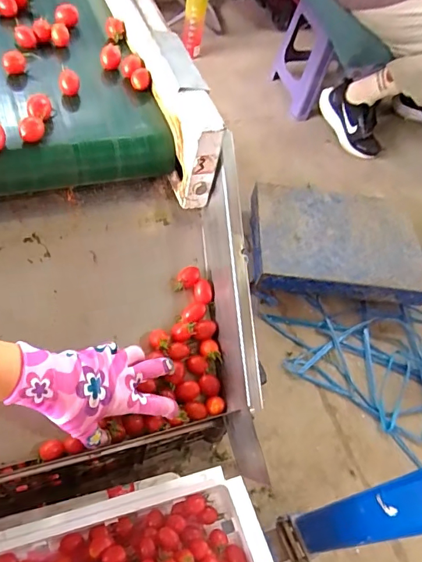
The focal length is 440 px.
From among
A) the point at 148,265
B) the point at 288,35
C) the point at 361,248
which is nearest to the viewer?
the point at 148,265

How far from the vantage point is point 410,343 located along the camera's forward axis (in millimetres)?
1034

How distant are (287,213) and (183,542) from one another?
81.1cm

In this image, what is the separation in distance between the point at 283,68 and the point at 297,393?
44.14 inches

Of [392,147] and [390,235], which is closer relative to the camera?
[390,235]

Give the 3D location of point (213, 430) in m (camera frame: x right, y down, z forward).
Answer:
(0.002, 0.290, 0.793)

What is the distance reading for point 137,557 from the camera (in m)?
0.457

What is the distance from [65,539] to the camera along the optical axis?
0.480 meters

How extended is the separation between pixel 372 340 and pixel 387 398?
145 mm

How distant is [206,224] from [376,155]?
102.2 cm

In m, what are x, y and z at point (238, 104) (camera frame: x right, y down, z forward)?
(0.070, -0.536, 1.517)

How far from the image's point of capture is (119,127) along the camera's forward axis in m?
0.568

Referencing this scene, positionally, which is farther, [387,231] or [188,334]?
[387,231]

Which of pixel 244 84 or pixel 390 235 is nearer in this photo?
pixel 390 235

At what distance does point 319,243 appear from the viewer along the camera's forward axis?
3.535ft

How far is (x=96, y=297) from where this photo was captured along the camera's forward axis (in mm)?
510

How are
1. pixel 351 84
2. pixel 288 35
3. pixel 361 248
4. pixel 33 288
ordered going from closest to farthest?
pixel 33 288 < pixel 361 248 < pixel 351 84 < pixel 288 35

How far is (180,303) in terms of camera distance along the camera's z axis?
0.539 meters

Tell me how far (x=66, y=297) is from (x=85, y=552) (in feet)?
1.019

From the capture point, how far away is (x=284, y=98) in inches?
61.06

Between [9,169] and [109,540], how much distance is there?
0.439 m

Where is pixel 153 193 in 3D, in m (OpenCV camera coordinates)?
(-0.077, -0.103, 0.568)

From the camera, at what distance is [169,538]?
47.7cm
